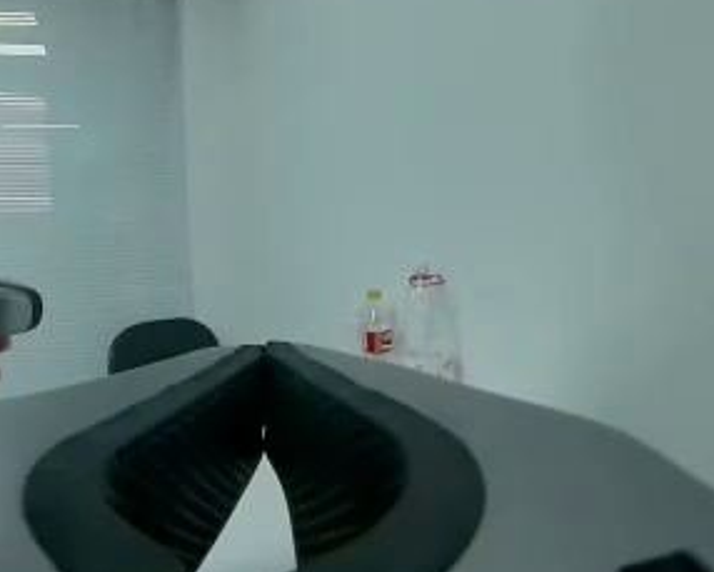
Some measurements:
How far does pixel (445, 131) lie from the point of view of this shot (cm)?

63.4 cm

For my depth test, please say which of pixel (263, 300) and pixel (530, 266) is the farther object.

Pixel (263, 300)

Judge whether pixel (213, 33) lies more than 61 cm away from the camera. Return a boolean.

True

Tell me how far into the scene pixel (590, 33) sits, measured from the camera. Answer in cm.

39.2 cm

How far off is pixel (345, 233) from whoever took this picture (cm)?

95.2 cm

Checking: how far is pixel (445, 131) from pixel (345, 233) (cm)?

39.5 cm

